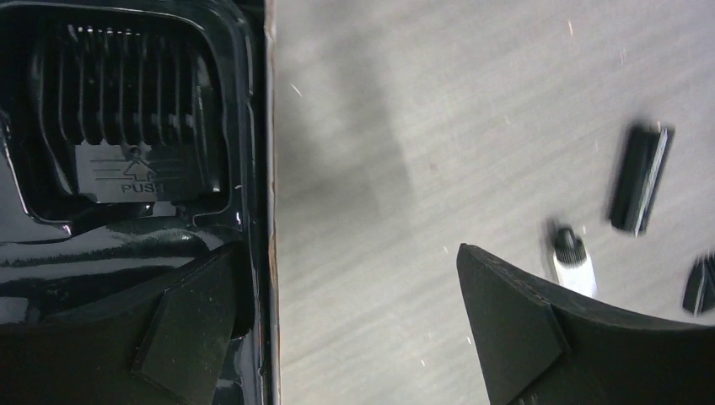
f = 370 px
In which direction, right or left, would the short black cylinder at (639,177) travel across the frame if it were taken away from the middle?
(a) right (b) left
(a) right
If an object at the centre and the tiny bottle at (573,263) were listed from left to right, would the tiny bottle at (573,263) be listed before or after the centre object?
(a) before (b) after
(b) after
